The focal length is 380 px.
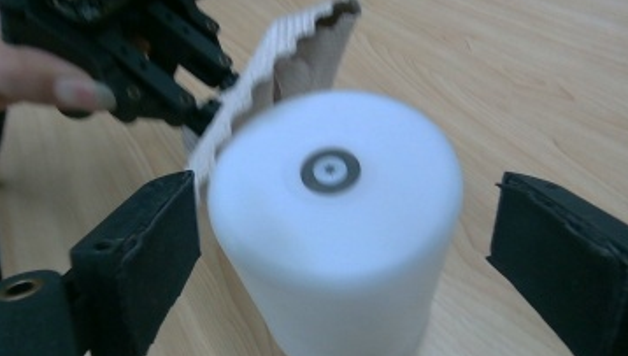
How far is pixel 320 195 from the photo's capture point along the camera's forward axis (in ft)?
0.395

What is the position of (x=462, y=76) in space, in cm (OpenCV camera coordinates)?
(12.8, -8.8, 32.6)

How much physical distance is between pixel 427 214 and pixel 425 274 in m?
0.022

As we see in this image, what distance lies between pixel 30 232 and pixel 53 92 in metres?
0.176

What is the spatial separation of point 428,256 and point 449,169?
0.097 feet

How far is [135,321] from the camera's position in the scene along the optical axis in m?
0.067

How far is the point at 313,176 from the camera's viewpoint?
0.125 metres

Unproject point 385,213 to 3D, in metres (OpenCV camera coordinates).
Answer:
(0.021, 0.010, 0.115)

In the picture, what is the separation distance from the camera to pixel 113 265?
6.2cm

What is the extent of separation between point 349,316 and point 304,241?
0.032 m

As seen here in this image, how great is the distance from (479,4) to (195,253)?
16.31 inches

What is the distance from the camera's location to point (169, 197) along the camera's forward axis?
0.269 ft

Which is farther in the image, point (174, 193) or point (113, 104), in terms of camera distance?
point (113, 104)

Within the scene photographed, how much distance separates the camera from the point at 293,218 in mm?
117

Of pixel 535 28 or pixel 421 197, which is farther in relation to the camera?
pixel 535 28

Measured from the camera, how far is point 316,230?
0.374ft

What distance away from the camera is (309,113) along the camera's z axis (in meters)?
0.142

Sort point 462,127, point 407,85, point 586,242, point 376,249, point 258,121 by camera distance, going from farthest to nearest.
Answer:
point 407,85 → point 462,127 → point 258,121 → point 376,249 → point 586,242

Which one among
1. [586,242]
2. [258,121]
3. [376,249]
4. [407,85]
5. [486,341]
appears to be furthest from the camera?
[407,85]

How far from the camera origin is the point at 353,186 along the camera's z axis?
0.397 feet

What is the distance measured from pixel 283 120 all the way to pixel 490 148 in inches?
7.50

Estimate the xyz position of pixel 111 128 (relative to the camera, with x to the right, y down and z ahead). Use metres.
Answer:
(-0.184, -0.045, 0.342)

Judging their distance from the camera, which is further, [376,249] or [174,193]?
[376,249]
